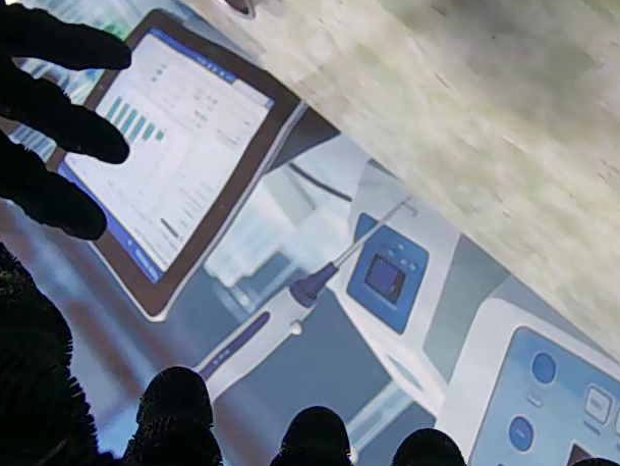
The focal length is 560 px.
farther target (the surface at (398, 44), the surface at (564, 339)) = the surface at (564, 339)
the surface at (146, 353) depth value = 69.6 cm
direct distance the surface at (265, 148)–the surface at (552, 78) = 55.5 cm
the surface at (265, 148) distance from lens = 77.3 cm
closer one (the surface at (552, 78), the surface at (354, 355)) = the surface at (552, 78)
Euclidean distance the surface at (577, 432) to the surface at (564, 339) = 9.3 cm
